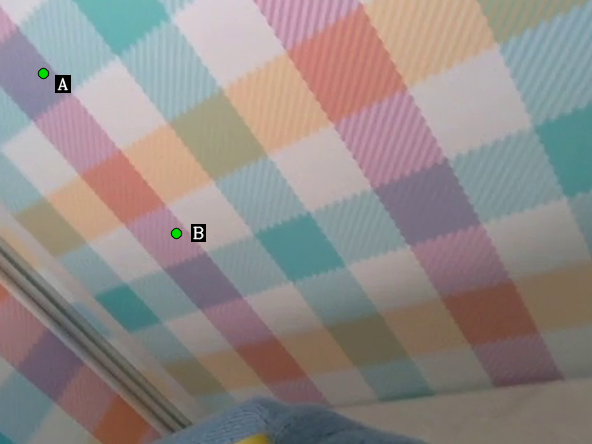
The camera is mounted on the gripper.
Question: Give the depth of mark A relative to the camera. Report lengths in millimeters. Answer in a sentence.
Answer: As far as I can tell, mark A is 665 millimetres from the camera.

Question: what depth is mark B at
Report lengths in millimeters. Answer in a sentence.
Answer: The distance from the camera to mark B is 767 millimetres.

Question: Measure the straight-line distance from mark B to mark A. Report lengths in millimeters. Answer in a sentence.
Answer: Measured point to point, mark B and mark A are 254 millimetres apart.

